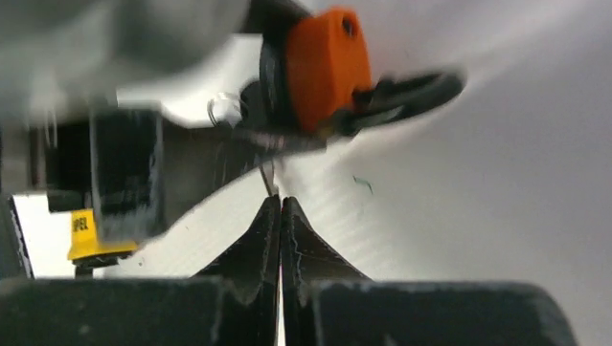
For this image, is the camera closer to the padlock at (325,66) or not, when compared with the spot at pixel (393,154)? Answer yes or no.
Yes

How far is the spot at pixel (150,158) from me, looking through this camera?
6.6 centimetres

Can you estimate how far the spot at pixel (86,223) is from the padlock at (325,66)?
18.2 centimetres

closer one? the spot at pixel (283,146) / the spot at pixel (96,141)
The spot at pixel (96,141)

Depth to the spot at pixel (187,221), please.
23.4 centimetres

